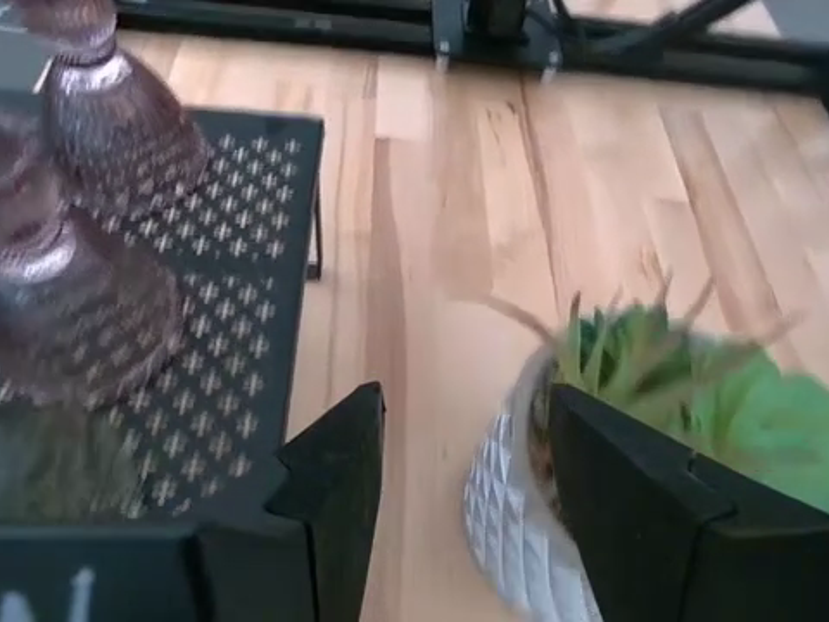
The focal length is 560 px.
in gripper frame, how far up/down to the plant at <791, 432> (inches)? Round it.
down: 2
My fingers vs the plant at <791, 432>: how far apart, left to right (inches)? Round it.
right: 5
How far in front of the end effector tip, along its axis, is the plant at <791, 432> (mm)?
82
